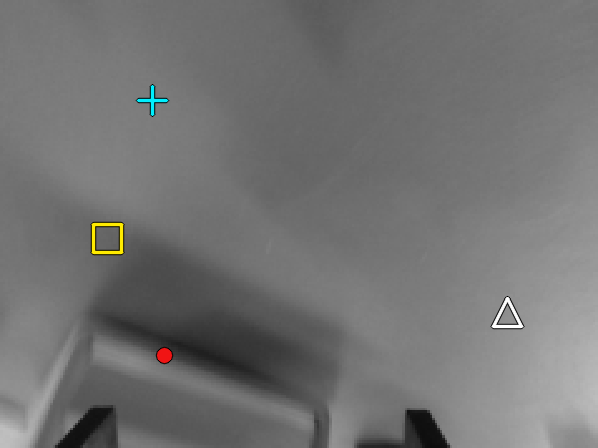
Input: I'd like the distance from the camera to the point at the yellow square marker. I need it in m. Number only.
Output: 0.340
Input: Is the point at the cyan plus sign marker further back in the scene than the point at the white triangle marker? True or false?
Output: false
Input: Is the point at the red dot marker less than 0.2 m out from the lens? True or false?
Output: false
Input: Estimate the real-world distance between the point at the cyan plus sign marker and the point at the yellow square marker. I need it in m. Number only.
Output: 0.140
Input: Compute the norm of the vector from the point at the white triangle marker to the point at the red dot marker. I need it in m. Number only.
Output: 0.309
